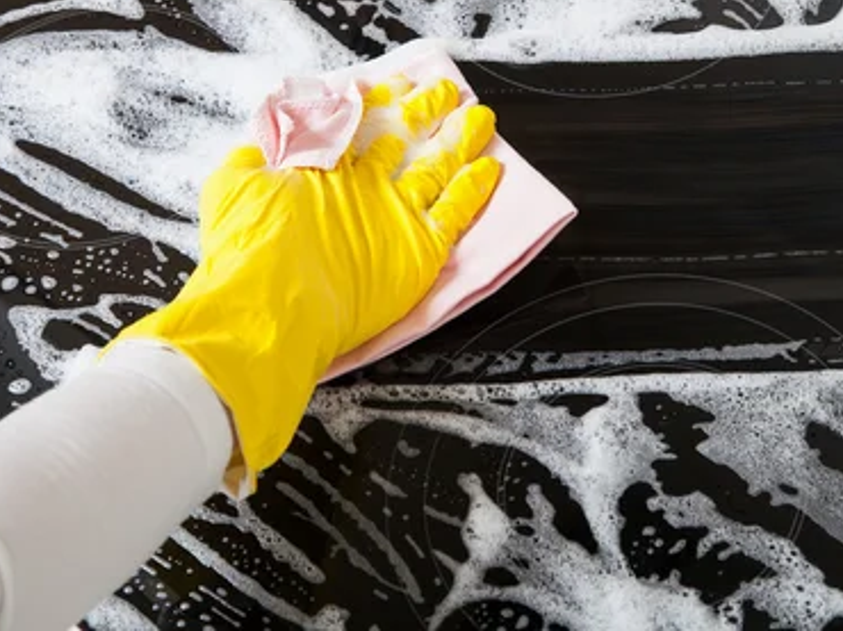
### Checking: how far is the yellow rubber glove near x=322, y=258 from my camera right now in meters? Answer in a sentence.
From where the picture was taken, the yellow rubber glove near x=322, y=258 is about 1.30 m away.

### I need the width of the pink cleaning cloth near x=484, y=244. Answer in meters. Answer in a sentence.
The breadth of the pink cleaning cloth near x=484, y=244 is about 0.17 m.

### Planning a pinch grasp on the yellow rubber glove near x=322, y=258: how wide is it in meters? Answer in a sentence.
The width of the yellow rubber glove near x=322, y=258 is 0.12 m.

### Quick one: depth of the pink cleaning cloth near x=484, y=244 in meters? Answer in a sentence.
In camera coordinates, the pink cleaning cloth near x=484, y=244 has a depth of 1.35 m.

